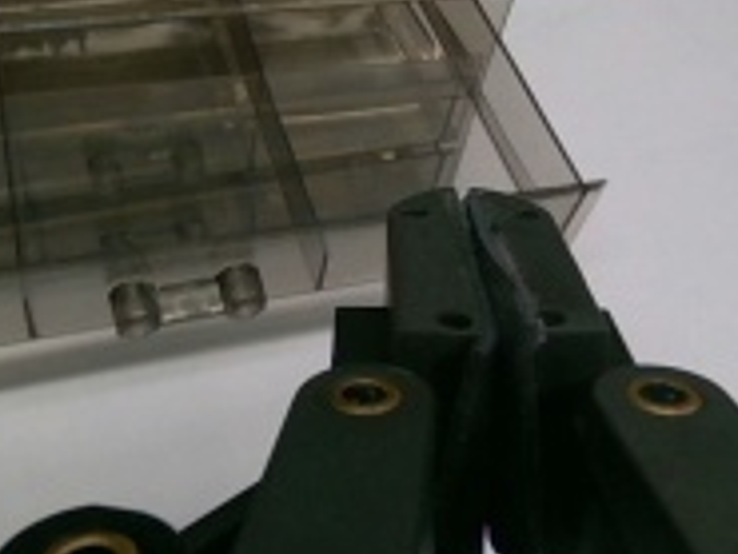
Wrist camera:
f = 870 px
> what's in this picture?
a black gripper is in front of a see-through plastic box with compartments, sitting on a pale surface.
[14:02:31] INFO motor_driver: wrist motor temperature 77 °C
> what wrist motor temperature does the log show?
the log shows 77 °C.
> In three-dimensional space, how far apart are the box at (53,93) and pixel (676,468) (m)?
0.217 metres
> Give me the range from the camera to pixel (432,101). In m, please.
0.288 metres
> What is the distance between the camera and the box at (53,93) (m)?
0.241 metres
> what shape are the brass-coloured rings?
they're round, with a dark hole in the middle.
